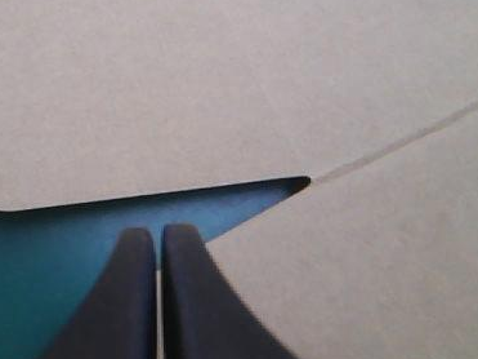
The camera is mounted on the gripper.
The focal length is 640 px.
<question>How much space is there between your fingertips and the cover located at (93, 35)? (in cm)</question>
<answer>Roughly 11.3 cm</answer>
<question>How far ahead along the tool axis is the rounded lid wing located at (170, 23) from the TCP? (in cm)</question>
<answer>Roughly 11.3 cm</answer>
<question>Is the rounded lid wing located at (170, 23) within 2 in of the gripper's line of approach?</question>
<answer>Yes</answer>
